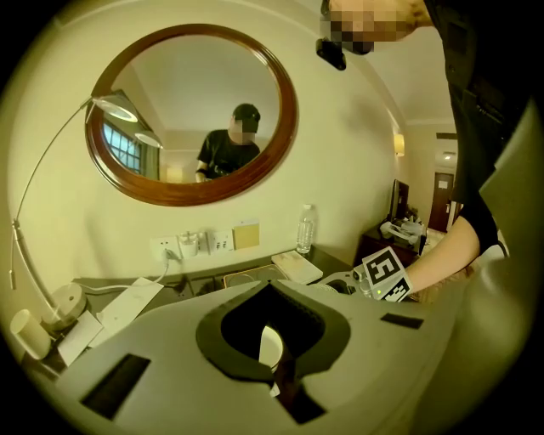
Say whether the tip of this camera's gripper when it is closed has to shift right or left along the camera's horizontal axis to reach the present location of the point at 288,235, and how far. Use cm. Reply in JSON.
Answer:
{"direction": "right", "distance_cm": 9.0}

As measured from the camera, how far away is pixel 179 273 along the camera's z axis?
39.6cm

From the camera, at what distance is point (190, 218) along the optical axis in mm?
387

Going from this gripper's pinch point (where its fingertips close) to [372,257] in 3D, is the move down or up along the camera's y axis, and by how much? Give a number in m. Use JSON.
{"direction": "down", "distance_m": 0.028}

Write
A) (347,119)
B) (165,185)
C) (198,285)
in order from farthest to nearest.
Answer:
(347,119) → (198,285) → (165,185)

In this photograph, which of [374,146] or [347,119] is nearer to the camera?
[347,119]

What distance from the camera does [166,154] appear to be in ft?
1.010

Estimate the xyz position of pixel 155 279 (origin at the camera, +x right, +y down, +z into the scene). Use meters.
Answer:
(-0.400, 0.229, 0.343)

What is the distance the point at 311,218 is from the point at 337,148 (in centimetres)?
45.7

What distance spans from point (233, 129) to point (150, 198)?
340 millimetres

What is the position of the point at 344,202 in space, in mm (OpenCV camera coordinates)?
(498, -81, 751)

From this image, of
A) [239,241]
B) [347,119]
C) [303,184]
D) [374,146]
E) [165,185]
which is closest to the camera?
[165,185]

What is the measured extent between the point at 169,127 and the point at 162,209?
0.262 m

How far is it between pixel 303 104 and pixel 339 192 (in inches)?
20.43

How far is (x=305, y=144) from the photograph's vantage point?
52.7 centimetres

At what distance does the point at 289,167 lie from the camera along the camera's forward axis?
514 millimetres

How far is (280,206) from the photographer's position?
53.2cm

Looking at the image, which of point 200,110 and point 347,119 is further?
point 347,119

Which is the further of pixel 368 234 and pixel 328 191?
pixel 368 234

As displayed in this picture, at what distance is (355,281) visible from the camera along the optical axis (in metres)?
0.210

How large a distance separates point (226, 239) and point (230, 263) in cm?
11.2

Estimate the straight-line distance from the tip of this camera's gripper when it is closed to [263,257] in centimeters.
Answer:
45.6

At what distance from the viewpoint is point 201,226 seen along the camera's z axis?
407 millimetres

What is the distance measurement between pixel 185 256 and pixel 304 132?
0.674 metres

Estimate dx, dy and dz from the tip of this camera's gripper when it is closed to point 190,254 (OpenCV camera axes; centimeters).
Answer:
(-24.2, 6.7, 24.1)

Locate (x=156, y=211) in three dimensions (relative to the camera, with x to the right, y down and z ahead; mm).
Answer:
(-349, -13, 333)

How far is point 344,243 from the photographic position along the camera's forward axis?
868 millimetres
